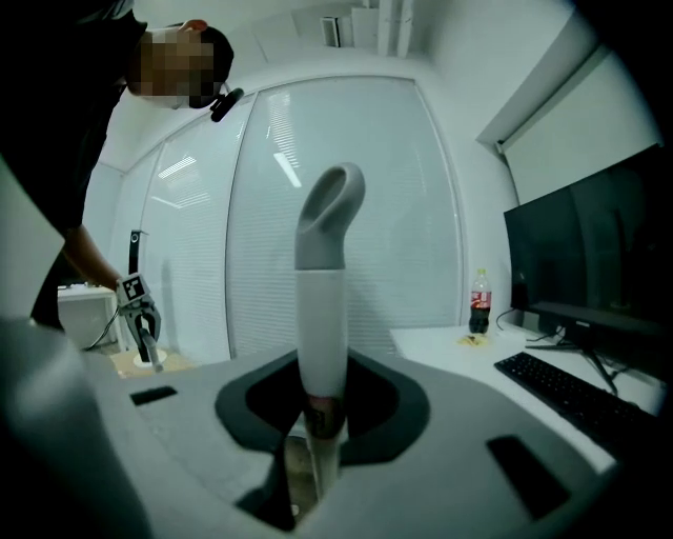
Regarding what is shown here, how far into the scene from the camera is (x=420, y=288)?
630 millimetres

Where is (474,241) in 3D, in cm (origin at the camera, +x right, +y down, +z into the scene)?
(63.6, -12.5, 57.2)

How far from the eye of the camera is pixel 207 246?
2.465ft

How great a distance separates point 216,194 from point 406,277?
43.21 inches

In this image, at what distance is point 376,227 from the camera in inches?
25.76

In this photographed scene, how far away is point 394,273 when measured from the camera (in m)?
0.65

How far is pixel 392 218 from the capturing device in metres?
0.65

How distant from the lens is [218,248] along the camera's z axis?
741 millimetres

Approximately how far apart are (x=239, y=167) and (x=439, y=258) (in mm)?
1130

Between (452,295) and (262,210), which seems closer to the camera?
(452,295)

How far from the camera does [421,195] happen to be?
2.064 ft

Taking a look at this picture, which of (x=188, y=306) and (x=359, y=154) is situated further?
(x=188, y=306)

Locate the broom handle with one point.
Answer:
[322, 315]

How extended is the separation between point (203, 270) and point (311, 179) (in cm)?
76.4

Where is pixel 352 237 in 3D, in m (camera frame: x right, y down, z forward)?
(0.083, -0.136, 0.666)

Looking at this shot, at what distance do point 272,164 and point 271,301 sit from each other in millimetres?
695

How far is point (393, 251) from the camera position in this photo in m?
0.65
